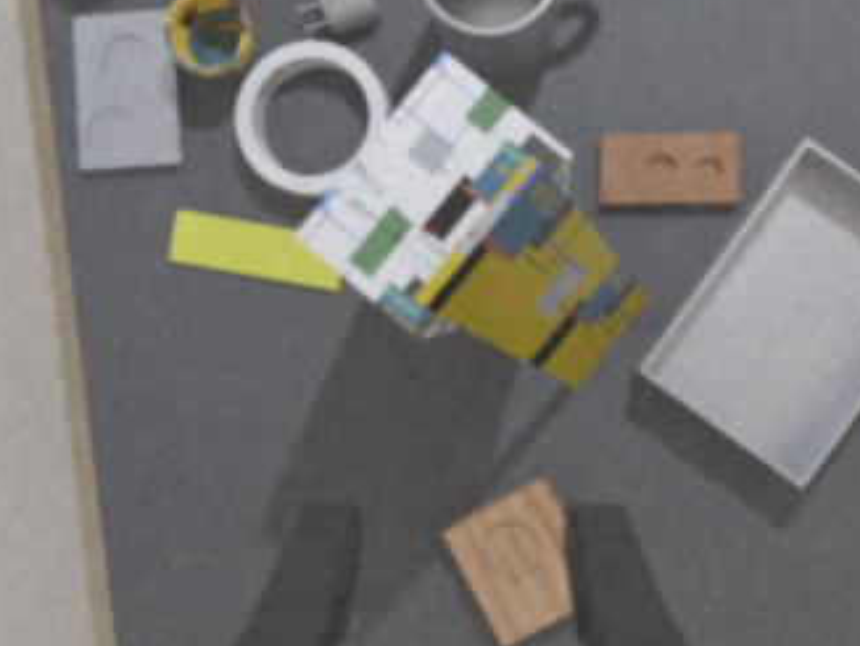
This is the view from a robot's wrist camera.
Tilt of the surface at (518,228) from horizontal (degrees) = 69
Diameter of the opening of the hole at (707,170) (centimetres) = 2
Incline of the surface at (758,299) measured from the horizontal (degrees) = 0
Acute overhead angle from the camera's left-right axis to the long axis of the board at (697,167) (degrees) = 0
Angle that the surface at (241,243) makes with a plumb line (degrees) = 90
